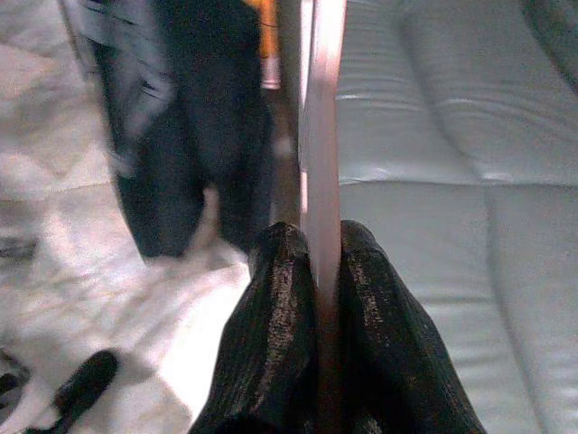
Depth of point (482, 309) from the viewer, in m? Answer in a sentence. -> The camera is 0.413 m from point (482, 309).
Depth of point (79, 270) from the viewer, in m? Answer in a sentence. -> The camera is 0.796 m from point (79, 270).
Depth of point (397, 20) from the viewer, in m? Answer in a sentence. -> The camera is 0.781 m from point (397, 20).
Depth of point (86, 220) from the viewer, in m? Answer in a sentence. -> The camera is 0.852 m from point (86, 220).
Depth of point (173, 402) from the viewer, in m? Answer in a sentence. -> The camera is 0.677 m from point (173, 402).
Depth of point (331, 384) from the viewer, in m? Answer in a sentence. -> The camera is 0.068 m from point (331, 384).
distance camera point (446, 308)
I need it in m. Tell me briefly. -> Approximately 0.404 m.
